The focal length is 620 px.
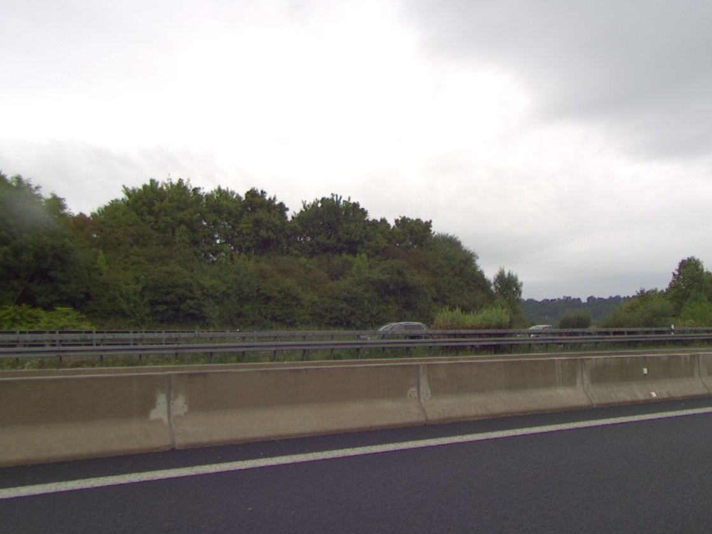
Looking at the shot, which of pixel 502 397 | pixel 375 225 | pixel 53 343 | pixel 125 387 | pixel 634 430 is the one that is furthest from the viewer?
pixel 375 225

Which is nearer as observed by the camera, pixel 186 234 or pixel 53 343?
pixel 53 343

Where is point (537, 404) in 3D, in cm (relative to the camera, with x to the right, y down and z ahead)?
(279, 206, 966)

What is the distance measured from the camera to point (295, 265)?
2046 inches

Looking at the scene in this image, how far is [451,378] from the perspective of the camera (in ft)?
29.5

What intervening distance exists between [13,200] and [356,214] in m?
31.4

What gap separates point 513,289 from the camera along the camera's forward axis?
2780 inches

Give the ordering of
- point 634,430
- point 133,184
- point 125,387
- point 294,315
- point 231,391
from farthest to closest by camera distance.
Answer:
point 133,184
point 294,315
point 634,430
point 231,391
point 125,387

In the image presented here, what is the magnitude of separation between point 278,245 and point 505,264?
2892cm

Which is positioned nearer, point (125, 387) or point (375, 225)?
point (125, 387)

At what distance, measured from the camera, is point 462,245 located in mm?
67865

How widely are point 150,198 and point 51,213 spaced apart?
43.7 feet

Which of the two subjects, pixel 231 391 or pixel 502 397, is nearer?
pixel 231 391

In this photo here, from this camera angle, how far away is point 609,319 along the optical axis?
38199mm

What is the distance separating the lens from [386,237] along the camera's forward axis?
6826 centimetres

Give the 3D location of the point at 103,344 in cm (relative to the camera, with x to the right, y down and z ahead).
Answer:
(-867, 253, 2097)

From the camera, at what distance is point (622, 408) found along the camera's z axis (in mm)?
9713

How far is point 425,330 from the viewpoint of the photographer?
96.4 ft

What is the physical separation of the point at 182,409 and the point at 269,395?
3.51 ft

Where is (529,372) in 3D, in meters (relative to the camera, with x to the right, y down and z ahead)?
(2.75, 1.61, 9.96)

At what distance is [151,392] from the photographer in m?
6.68

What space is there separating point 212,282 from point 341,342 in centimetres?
2225

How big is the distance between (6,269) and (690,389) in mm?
38581
